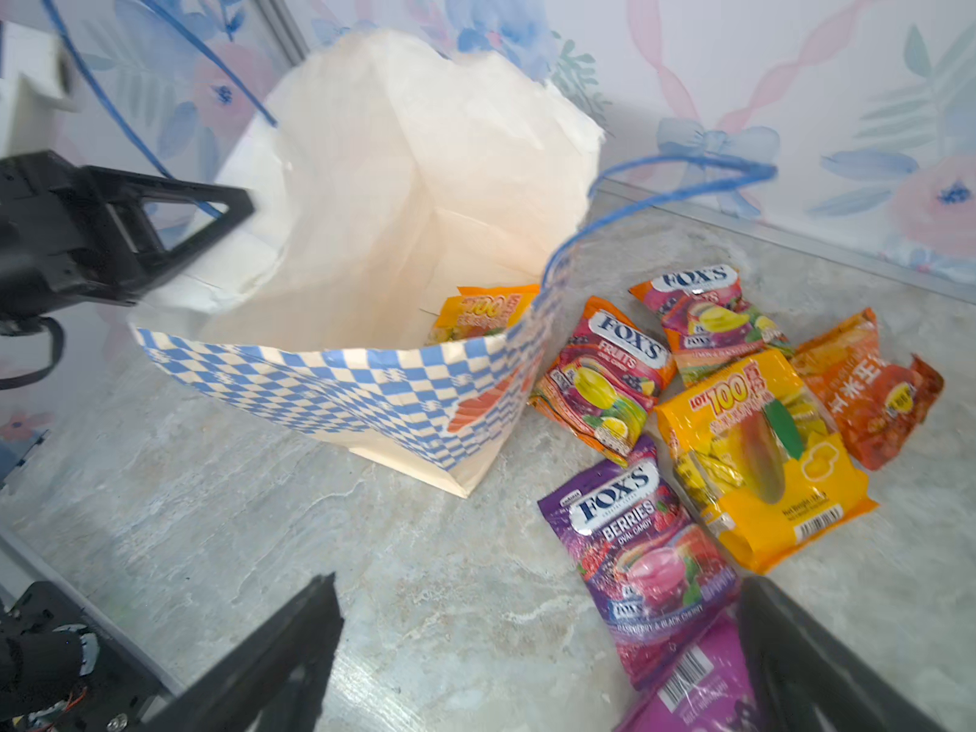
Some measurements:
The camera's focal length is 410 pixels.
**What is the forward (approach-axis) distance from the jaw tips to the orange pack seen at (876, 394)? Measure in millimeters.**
261

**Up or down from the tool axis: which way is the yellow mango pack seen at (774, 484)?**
down

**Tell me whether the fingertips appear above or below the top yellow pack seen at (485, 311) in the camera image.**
Below

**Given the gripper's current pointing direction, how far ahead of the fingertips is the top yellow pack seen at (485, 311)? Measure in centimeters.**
37.2

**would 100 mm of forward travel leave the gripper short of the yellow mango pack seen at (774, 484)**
Yep

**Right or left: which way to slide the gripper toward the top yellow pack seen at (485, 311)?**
left

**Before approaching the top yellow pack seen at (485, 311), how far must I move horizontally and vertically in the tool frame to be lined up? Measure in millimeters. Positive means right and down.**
-48, 66

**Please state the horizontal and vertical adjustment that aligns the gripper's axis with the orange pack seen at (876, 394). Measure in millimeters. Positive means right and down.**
321, 104

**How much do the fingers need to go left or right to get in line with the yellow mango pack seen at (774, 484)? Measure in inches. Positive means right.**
8.8

